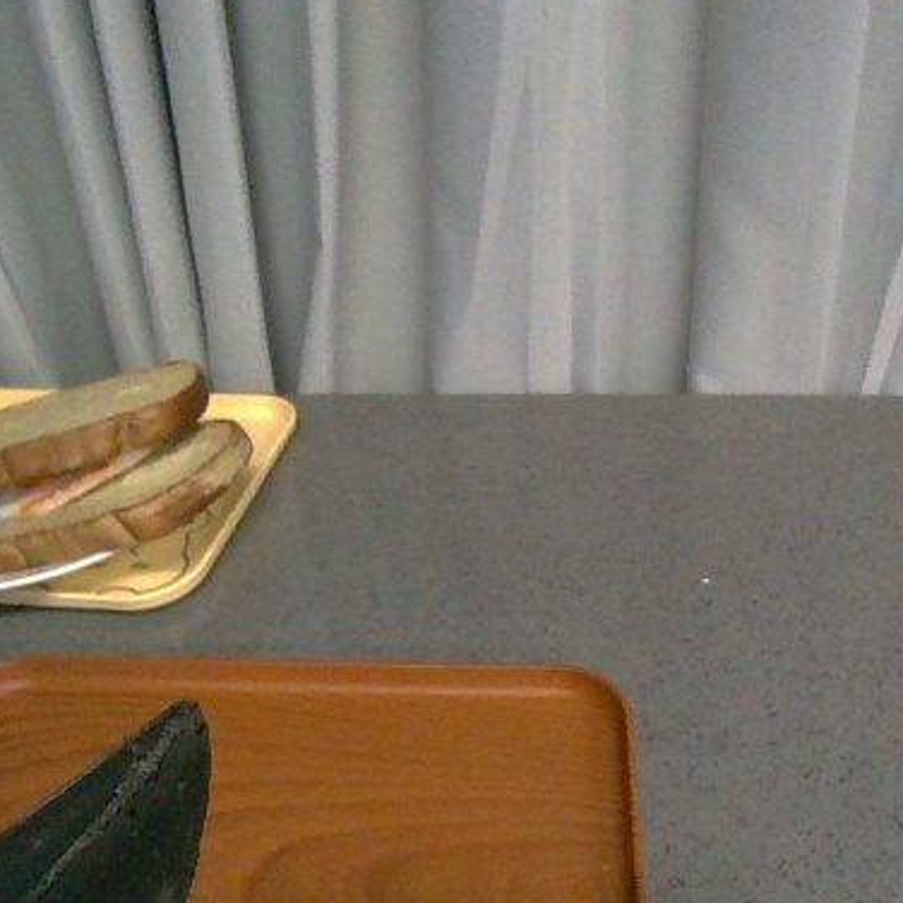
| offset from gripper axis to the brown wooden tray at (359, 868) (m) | 0.072 left; 0.226 down |
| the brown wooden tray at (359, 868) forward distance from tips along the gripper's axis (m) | 0.170 |
